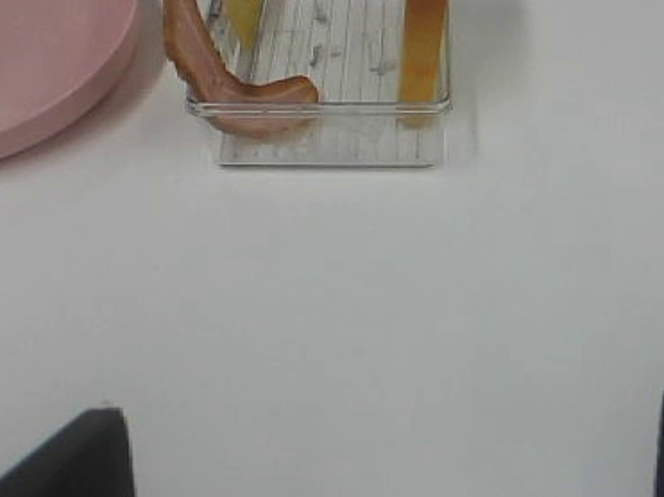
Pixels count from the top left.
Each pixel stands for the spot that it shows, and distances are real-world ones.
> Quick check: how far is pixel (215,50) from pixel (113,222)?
roughly 0.104 m
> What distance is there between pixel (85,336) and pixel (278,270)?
roughly 0.094 m
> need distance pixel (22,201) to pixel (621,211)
roughly 0.309 m
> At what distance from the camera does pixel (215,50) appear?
roughly 0.471 m
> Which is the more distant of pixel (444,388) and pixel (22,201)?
pixel (22,201)
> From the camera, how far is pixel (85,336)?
roughly 0.423 m
